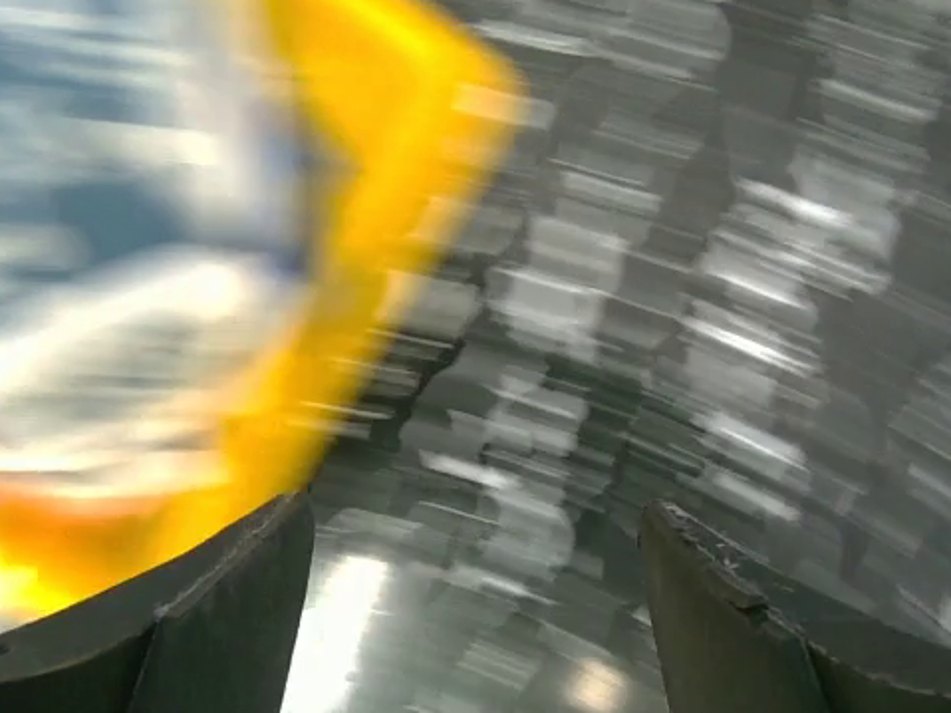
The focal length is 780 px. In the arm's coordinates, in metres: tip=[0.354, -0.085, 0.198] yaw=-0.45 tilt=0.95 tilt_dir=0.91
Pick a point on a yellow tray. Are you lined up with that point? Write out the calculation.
Yellow tray: pixel (406, 92)
Where the gripper would land if it went straight down: (353, 493)
Error right in the picture ≈ 0.012 m
Error up in the picture ≈ 0.158 m
Picture right, in the arm's axes = (cos(yaw), sin(yaw)) = (cos(-0.45), sin(-0.45)) = (0.900, -0.435)
Picture up, in the arm's axes = (-sin(yaw), cos(yaw)) = (0.435, 0.900)
Move = error right * picture right + error up * picture up = 0.012 * (0.900, -0.435) + 0.158 * (0.435, 0.900) = (0.080, 0.137) m
Goal = tip + move = (0.354, -0.085) + (0.080, 0.137) = (0.434, 0.052) m
Length of the move = sqrt(0.080^2 + 0.137^2) = 0.159 m
Lined up (within 0.02 m)? 0.159 >= 0.02, so no
